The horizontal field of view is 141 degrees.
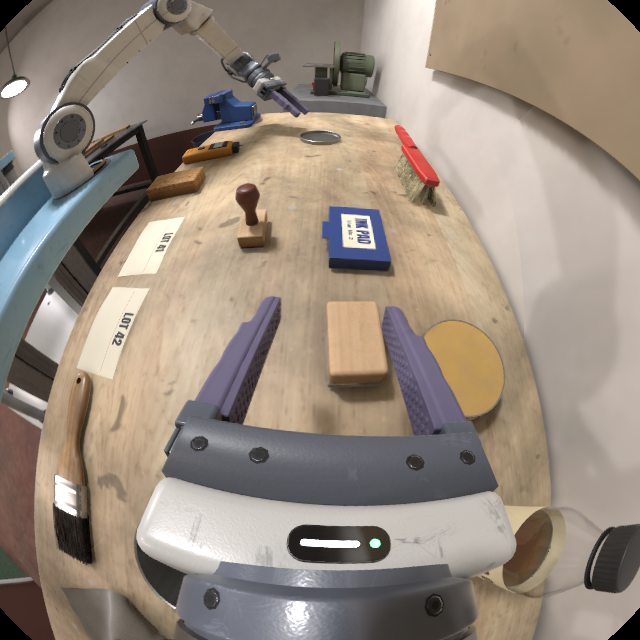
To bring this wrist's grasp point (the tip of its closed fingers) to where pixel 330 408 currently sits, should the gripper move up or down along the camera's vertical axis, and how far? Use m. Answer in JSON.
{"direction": "down", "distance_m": 0.083}

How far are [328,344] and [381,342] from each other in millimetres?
46

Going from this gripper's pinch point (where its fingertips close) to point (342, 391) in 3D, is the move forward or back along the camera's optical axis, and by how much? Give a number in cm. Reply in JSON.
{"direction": "forward", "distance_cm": 6.2}

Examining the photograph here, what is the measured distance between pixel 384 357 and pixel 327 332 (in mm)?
54

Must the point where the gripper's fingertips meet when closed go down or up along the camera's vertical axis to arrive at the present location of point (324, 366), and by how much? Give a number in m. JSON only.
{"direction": "down", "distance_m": 0.048}

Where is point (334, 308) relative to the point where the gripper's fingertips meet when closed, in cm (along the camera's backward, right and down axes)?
(-6.9, 0.5, -0.6)

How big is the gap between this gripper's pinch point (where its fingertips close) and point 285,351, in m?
0.098

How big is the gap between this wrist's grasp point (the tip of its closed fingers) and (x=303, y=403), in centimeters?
9.9

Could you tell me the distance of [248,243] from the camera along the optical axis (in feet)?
1.038

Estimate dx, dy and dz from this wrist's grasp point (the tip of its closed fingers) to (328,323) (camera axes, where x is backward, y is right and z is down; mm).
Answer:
(-62, -1, 8)

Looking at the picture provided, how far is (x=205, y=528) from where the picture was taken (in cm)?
3.4

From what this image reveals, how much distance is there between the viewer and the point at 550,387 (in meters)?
0.208

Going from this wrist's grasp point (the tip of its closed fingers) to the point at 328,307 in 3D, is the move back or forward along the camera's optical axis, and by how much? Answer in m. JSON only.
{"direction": "forward", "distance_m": 0.071}

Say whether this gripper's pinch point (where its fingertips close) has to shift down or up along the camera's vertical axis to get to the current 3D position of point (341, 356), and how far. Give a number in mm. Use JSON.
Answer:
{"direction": "down", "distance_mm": 35}

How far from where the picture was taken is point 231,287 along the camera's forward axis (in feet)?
0.950

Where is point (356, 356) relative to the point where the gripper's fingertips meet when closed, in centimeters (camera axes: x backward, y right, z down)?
(-4.4, 2.2, 3.5)

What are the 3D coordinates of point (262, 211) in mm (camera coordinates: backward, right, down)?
(-337, -81, -152)

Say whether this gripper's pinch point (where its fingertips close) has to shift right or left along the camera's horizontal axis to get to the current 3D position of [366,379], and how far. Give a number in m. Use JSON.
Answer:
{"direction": "right", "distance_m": 0.031}

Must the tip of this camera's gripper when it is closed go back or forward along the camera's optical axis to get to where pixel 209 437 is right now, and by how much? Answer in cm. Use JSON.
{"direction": "back", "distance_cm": 11.3}

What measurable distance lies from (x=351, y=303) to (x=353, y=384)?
7.4cm
